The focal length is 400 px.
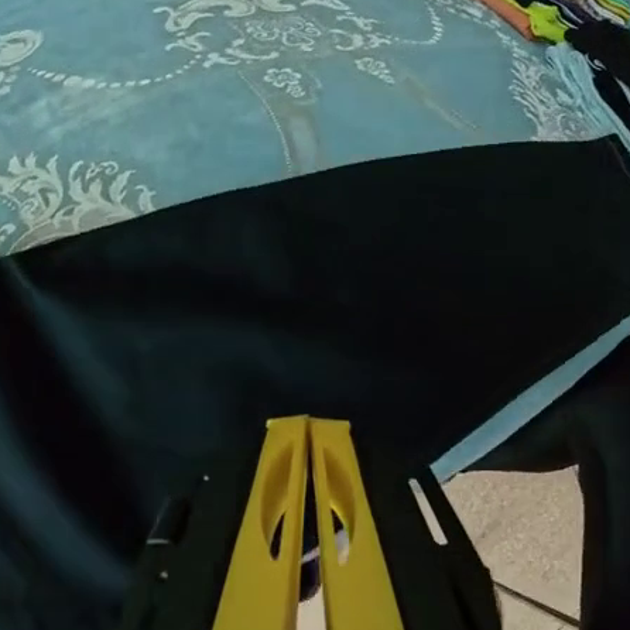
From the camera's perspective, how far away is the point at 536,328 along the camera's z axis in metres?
0.437

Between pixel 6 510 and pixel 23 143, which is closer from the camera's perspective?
pixel 6 510

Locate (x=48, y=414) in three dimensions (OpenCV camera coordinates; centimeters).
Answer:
(-23.1, 7.1, 29.1)

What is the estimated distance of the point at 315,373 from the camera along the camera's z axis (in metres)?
0.360

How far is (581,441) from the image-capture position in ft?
1.697

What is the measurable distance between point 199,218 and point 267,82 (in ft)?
0.858

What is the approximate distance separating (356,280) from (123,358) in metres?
0.235

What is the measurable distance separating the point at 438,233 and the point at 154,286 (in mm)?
309

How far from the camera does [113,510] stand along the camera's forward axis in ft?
0.893

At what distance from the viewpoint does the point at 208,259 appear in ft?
1.273

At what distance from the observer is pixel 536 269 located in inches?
18.55

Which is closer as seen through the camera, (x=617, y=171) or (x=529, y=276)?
(x=529, y=276)

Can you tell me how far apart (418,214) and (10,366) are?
451mm

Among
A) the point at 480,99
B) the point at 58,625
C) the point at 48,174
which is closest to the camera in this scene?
the point at 58,625

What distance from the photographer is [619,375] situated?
48.7 centimetres

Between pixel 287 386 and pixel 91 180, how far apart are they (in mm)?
336

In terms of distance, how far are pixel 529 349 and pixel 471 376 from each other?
92mm

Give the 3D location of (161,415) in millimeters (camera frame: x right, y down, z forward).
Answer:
(-129, 79, 310)

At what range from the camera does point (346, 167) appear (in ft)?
1.583

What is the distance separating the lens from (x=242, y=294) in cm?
37.9

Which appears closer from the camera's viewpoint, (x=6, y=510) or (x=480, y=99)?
(x=6, y=510)

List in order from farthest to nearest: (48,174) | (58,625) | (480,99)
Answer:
(480,99)
(48,174)
(58,625)

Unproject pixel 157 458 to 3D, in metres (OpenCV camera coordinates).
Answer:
(-0.132, 0.113, 0.299)
